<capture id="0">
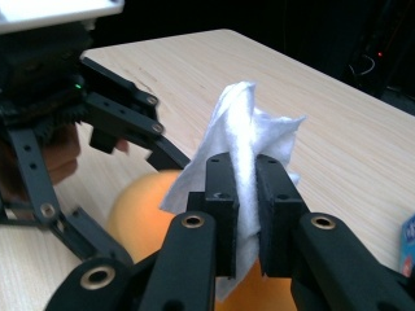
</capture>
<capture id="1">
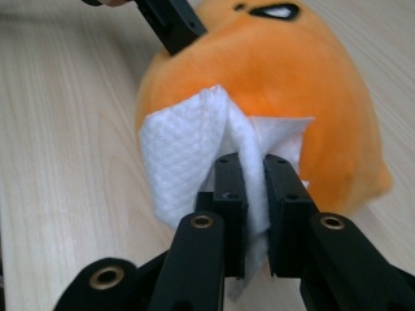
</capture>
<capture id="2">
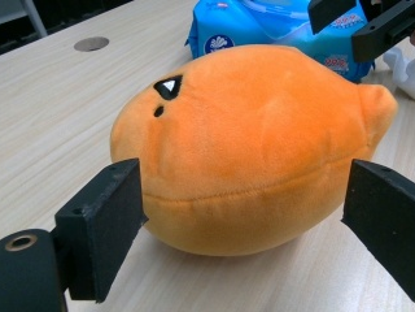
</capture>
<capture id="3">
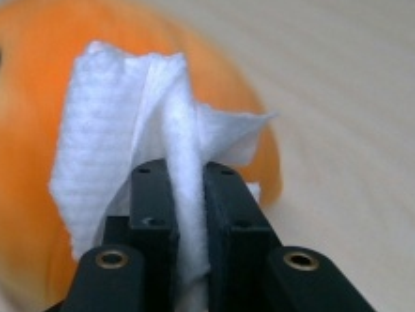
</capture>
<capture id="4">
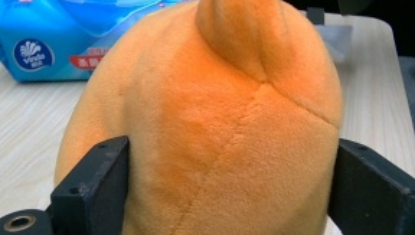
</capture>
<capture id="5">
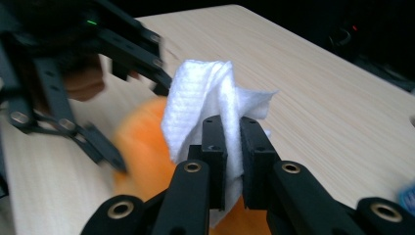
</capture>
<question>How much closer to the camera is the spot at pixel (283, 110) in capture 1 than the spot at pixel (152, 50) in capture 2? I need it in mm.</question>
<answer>282</answer>
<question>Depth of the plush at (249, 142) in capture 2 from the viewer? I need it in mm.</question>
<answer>114</answer>
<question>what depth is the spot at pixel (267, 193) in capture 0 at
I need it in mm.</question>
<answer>79</answer>
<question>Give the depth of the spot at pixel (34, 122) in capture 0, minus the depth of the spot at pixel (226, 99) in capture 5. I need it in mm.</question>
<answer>53</answer>
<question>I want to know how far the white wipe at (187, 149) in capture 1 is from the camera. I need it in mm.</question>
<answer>97</answer>
